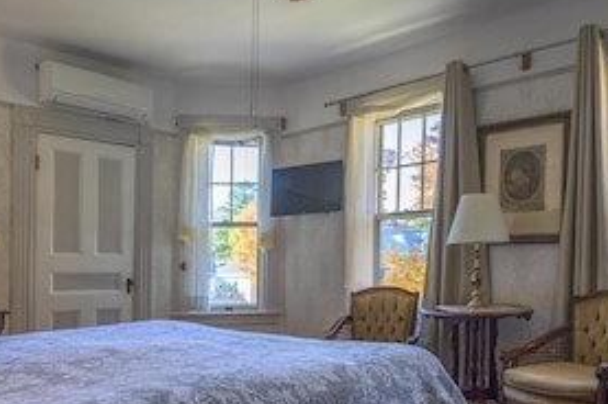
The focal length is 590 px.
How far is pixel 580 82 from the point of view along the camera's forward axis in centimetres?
344

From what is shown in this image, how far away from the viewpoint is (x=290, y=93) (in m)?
5.59

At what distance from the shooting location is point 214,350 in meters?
2.02

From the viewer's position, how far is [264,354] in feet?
6.29

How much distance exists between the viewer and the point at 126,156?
535 cm

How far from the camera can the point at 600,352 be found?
2.94m

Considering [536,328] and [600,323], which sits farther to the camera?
[536,328]

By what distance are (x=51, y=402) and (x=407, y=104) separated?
3.75m

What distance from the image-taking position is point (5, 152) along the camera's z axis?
4.81m

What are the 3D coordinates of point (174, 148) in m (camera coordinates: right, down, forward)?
(-1.09, -0.42, 5.57)

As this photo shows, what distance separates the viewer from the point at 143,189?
5.38m

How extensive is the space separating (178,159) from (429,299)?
271 centimetres

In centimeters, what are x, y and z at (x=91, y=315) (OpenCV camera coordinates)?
(-169, 96, 500)

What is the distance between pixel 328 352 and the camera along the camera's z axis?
1.95 metres

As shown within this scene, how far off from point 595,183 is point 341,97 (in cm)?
242

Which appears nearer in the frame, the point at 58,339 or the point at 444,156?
the point at 58,339

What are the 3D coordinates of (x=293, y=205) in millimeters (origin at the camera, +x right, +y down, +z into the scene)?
(-57, 62, 5234)

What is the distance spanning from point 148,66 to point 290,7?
178 centimetres

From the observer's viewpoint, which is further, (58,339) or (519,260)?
(519,260)

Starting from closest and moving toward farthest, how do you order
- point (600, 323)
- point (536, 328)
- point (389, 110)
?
point (600, 323) → point (536, 328) → point (389, 110)

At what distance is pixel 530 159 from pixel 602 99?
586mm

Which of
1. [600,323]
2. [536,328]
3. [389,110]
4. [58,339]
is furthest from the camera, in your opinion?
[389,110]

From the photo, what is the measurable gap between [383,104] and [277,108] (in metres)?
1.26
